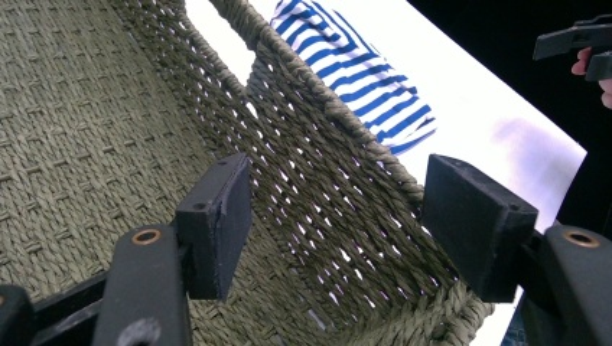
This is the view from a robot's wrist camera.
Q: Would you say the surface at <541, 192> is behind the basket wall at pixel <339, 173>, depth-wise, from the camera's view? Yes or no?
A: Yes.
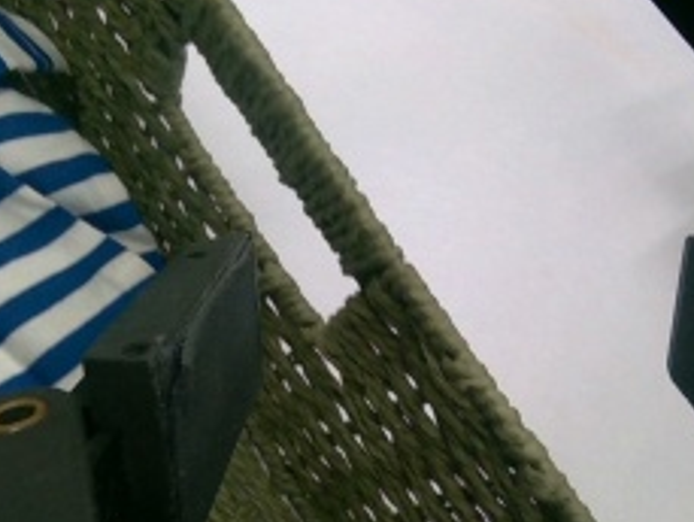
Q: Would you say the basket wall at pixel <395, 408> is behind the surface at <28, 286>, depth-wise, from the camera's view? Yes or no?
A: No.
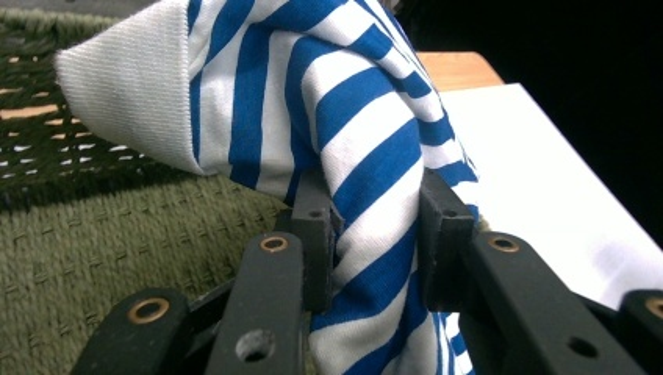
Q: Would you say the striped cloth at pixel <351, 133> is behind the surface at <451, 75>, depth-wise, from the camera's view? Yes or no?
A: No.
